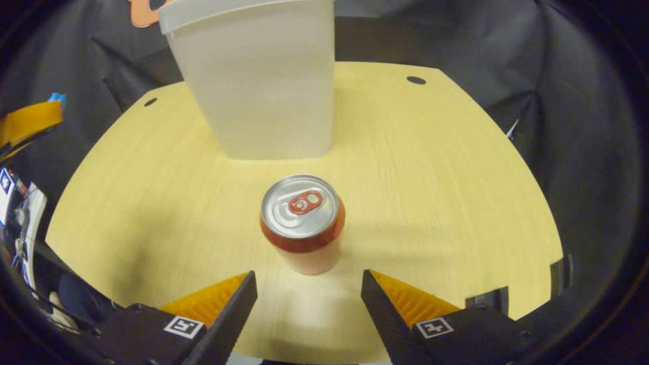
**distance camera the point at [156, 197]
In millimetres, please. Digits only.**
280

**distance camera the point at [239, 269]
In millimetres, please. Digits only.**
217

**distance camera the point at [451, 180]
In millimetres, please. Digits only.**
288

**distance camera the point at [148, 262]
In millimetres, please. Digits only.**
209

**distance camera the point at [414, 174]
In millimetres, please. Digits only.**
297

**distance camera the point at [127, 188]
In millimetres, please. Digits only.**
291

